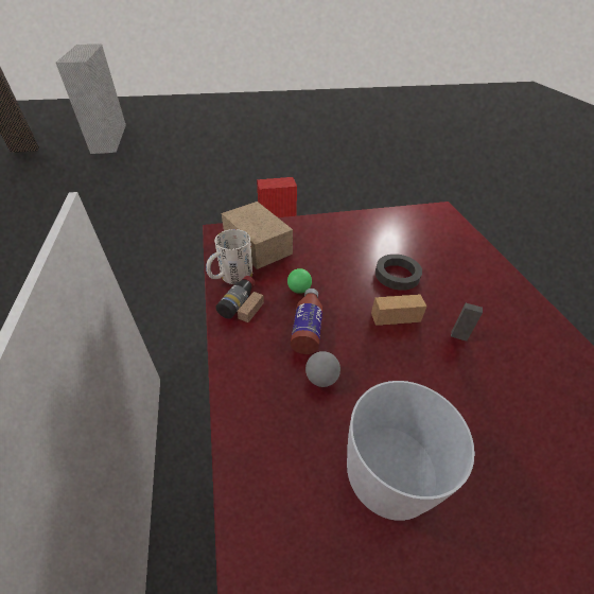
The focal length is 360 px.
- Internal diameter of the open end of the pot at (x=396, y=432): 15.2 centimeters
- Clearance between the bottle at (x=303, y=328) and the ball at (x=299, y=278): 1.1 centimeters
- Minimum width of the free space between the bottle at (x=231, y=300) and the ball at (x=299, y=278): 7.5 centimeters
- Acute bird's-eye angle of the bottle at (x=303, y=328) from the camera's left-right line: 83°
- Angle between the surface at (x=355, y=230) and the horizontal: 0°
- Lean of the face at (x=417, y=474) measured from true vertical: 90°
